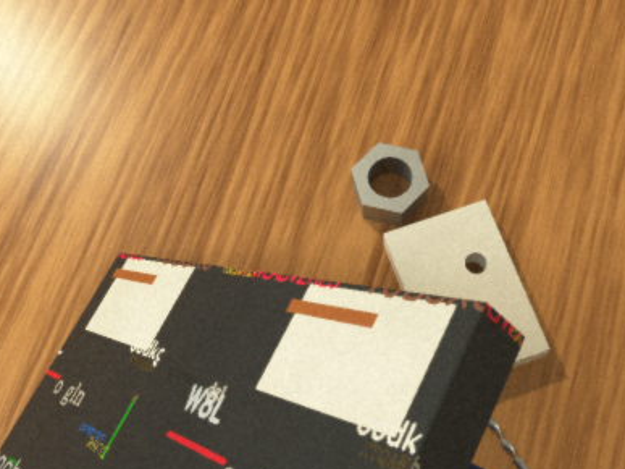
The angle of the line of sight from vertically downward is 22 degrees.
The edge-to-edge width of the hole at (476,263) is 10 mm.
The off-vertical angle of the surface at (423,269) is 90 degrees.
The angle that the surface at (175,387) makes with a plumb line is 47 degrees.
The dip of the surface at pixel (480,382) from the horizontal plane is 47 degrees.
